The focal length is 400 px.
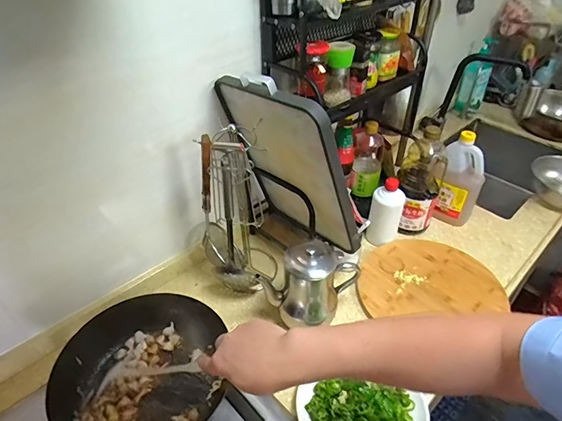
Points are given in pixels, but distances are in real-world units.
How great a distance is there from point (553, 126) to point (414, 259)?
2.912 ft

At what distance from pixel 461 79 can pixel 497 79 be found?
325 mm

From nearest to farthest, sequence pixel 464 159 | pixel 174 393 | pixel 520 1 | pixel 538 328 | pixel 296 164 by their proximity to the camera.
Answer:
pixel 538 328, pixel 174 393, pixel 296 164, pixel 464 159, pixel 520 1

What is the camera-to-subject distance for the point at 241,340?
1.585ft

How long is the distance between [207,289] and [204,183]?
0.283 metres

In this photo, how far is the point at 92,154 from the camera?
833 mm

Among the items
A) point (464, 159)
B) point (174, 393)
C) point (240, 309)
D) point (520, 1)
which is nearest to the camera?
point (174, 393)

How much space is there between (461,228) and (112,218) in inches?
35.09

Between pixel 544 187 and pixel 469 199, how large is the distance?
0.861 feet

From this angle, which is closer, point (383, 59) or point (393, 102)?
point (383, 59)

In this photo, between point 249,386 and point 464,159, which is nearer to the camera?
point 249,386

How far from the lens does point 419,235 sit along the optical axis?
105.6 centimetres

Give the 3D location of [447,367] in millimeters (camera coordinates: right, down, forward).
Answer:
(165, 155, 392)

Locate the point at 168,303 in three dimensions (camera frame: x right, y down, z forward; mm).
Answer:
(-204, 169, 723)

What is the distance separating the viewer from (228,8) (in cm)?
73.4

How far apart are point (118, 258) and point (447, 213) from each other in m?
0.863

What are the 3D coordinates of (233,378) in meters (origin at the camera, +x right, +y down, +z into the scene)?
(-0.056, 0.195, 0.462)

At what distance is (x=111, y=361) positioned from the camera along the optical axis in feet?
2.289

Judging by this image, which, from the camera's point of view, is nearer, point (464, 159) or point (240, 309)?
point (240, 309)

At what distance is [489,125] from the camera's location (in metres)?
1.603

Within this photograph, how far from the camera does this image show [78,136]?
802 millimetres

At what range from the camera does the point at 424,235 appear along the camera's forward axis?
3.472 feet

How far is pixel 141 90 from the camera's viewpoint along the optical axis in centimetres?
76.5
